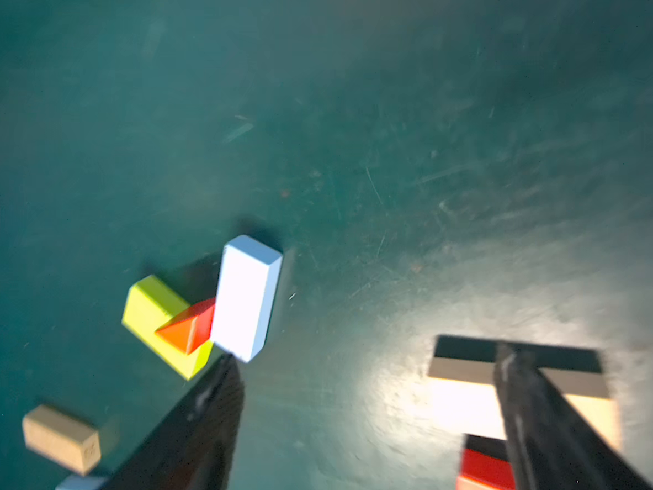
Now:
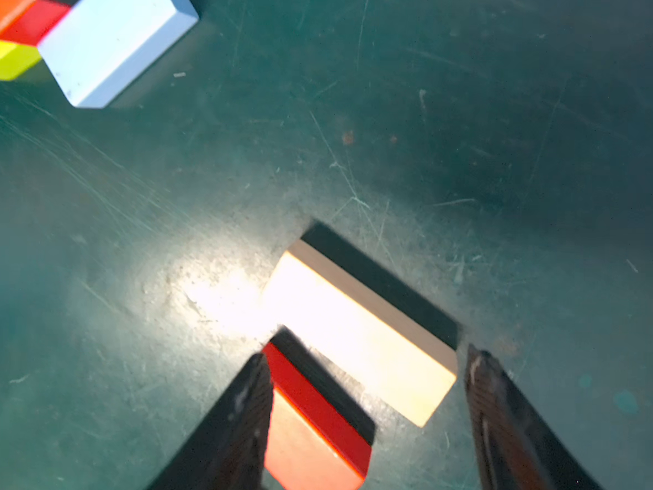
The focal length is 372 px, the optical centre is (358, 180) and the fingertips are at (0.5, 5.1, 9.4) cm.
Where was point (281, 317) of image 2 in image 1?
[458, 427]
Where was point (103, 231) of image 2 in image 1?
[309, 430]
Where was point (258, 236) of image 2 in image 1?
[405, 371]
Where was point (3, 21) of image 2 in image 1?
[189, 339]
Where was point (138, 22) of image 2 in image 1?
[253, 283]
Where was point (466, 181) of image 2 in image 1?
[515, 241]
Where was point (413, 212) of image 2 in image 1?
[495, 287]
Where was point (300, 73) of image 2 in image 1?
[359, 245]
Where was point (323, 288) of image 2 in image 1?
[468, 386]
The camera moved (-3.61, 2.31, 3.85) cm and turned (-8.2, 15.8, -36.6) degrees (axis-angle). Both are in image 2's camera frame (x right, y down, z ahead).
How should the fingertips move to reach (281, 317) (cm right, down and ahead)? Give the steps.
Same point in image 1: (458, 427)
Lens distortion: small, but non-square pixels can throw off triangulation
Depth: about 14.5 cm
Right of the camera: about -3.0 cm
Down from the camera: about 5.0 cm
From the fingertips = (right, down, depth) - fingertips = (-3.0, 5.0, 14.5) - (0.5, 5.1, 9.4) = (-3.5, -0.1, 5.1) cm
Would closing now pinch that exact spot? no
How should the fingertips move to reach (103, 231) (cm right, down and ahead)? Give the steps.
Same point in image 1: (309, 430)
Lens distortion: small, but non-square pixels can throw off triangulation
Depth: about 17.1 cm
Right of the camera: about -11.8 cm
Down from the camera: about 2.2 cm
From the fingertips = (right, down, depth) - fingertips = (-11.8, 2.2, 17.1) - (0.5, 5.1, 9.4) = (-12.3, -2.9, 7.7) cm
Would closing now pinch that exact spot? no
